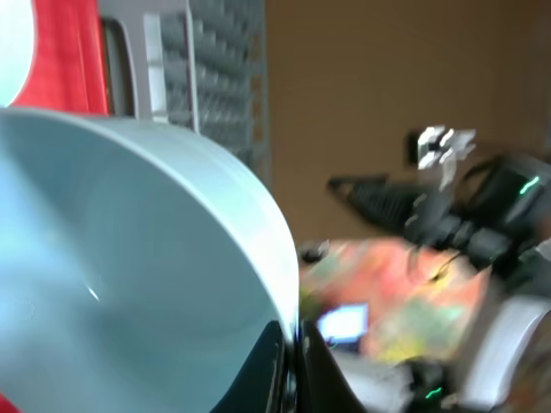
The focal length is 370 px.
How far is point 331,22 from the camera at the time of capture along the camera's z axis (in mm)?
907

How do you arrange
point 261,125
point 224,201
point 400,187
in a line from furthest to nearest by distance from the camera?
point 261,125, point 400,187, point 224,201

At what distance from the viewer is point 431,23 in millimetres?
884

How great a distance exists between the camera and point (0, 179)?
122 mm

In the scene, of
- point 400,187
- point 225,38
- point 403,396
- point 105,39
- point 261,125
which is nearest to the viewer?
point 400,187

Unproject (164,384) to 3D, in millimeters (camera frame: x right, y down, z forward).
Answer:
(-43, 69, 145)

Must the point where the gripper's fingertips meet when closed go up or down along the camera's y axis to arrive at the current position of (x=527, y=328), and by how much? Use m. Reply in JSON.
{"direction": "down", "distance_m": 0.111}

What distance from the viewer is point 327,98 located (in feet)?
3.143

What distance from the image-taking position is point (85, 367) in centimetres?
14.3

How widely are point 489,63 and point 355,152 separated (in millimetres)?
393

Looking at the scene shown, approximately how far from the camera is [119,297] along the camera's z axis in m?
0.159

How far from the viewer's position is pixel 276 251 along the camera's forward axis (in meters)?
0.098

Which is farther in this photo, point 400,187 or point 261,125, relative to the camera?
point 261,125

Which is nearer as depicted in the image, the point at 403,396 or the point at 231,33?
the point at 403,396

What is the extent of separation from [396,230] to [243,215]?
29.9cm

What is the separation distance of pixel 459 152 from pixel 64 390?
1.319ft

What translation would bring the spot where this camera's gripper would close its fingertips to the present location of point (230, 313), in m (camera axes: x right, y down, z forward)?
(-0.021, 0.007, 0.048)

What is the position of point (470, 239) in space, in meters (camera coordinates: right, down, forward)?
(0.217, 0.036, 0.402)

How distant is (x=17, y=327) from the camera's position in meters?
0.136

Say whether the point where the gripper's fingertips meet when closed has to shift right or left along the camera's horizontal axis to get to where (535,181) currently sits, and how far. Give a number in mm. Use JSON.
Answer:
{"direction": "right", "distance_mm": 267}

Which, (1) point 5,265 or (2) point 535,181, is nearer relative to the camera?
(1) point 5,265

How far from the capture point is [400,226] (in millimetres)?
359

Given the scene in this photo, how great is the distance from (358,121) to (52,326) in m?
0.918

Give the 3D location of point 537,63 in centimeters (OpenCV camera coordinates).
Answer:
(65.3, -35.6, 88.7)

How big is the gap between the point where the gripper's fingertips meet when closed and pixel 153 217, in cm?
7.5

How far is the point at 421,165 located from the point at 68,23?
373 millimetres

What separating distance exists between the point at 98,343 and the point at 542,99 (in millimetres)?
1120
